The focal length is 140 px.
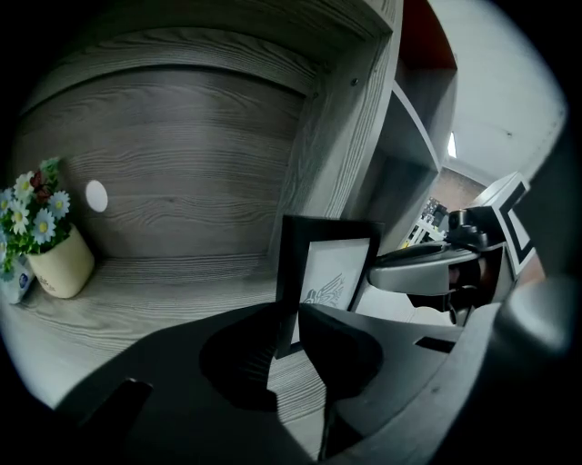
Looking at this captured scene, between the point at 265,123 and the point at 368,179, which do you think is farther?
the point at 368,179

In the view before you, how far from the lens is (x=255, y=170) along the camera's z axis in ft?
0.619

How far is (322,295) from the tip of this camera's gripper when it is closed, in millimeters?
22

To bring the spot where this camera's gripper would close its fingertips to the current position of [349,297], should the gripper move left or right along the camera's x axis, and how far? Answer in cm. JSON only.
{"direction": "right", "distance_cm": 5.7}

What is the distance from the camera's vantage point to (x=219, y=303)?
0.161 metres

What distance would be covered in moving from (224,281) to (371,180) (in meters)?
0.383

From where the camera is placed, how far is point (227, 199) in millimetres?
194

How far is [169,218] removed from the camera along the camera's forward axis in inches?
6.50

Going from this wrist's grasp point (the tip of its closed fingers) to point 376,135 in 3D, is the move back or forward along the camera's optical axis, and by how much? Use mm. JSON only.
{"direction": "back", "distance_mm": 27}

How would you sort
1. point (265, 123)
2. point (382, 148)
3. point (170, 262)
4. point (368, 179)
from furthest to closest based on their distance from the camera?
point (368, 179), point (382, 148), point (170, 262), point (265, 123)

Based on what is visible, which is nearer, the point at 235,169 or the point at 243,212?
the point at 235,169

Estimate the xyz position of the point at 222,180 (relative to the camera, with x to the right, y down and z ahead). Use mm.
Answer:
(-99, -74, 176)

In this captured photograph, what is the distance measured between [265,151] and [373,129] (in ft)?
0.479

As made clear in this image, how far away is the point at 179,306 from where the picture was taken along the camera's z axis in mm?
135

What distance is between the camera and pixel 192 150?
0.452 feet

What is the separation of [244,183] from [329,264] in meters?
0.165

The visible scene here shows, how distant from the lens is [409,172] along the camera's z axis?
23.9cm

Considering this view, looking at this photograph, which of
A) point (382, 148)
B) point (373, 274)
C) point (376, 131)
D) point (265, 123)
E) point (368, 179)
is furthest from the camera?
point (368, 179)

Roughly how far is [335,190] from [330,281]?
84 mm

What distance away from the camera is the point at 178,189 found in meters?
0.154

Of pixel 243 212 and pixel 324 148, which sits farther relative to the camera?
pixel 243 212

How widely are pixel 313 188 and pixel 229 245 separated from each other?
0.179 m

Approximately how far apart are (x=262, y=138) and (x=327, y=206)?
13.8cm

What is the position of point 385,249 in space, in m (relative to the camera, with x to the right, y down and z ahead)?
(0.235, 0.044, 0.303)

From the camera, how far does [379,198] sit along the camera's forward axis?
31.5 cm

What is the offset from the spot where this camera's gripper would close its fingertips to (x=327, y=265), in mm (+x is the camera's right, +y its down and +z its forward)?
(23, -25, 2)

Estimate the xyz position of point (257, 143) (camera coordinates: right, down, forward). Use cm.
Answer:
(-4.7, -12.5, 16.9)
